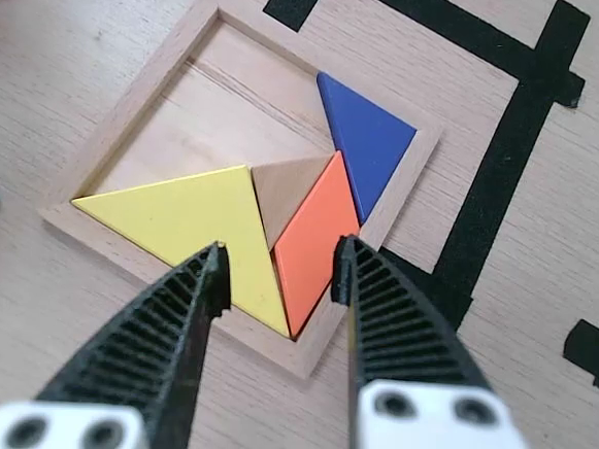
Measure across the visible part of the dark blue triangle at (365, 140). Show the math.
Real span ≈ 3.4 cm
Endpoints: (337, 150), (410, 126)
Span in the image = √((410 − 337)² + (150 − 126)²) = 77 px
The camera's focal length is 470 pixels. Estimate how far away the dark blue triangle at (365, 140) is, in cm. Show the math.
Depth = focal length × real span / span in the image = 470 × 3.4 / 77 = 20.8 cm
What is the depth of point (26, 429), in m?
0.07
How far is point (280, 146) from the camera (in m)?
0.20
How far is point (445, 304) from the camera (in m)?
0.19
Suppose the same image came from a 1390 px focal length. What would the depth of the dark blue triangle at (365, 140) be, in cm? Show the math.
Depth = focal length × real span / span in the image = 1390 × 3.4 / 77 = 61.4 cm
